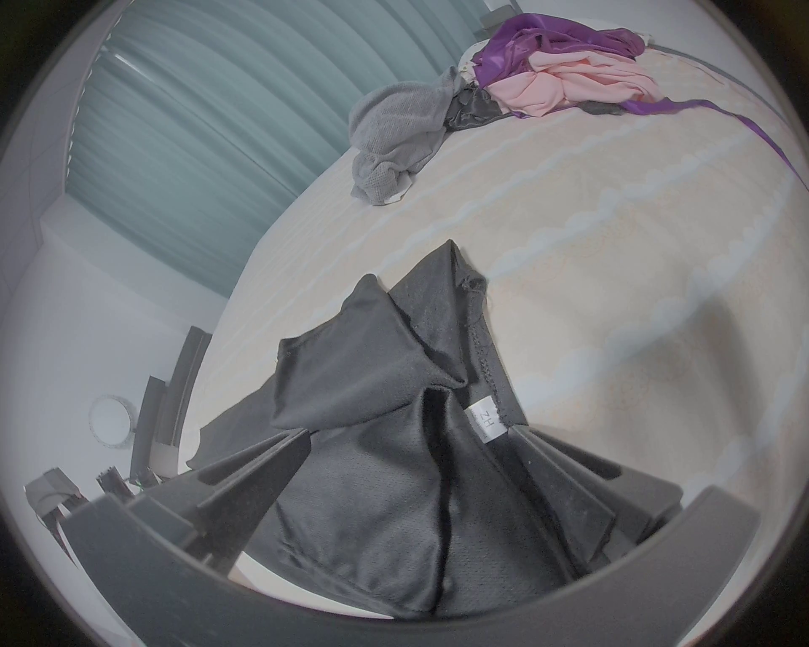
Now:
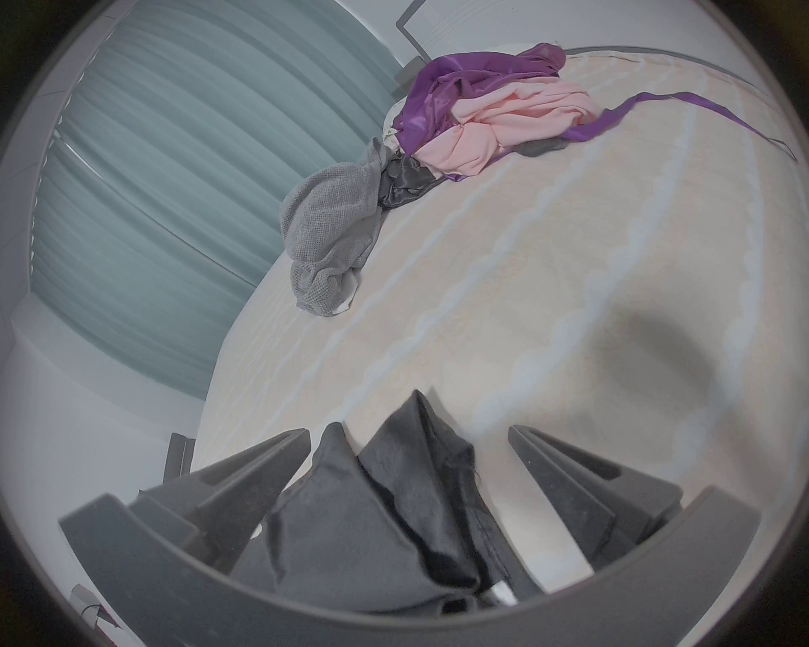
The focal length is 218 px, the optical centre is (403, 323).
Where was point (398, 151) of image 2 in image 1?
[473, 82]
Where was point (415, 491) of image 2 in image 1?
[432, 311]
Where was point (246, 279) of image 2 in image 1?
[290, 188]
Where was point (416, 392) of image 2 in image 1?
[451, 241]
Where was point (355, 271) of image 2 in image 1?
[411, 174]
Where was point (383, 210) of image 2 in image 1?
[447, 130]
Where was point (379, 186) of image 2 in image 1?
[448, 108]
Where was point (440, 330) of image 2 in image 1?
[479, 212]
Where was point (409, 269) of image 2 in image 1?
[462, 173]
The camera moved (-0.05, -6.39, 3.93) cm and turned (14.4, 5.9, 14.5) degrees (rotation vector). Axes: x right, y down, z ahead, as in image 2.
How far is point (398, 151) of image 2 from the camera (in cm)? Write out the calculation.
Same point in image 1: (473, 82)
Lens distortion: too large to triangulate
Depth: about 28.9 cm
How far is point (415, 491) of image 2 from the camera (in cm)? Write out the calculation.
Same point in image 1: (432, 311)
Lens distortion: too large to triangulate
Depth: about 9.6 cm
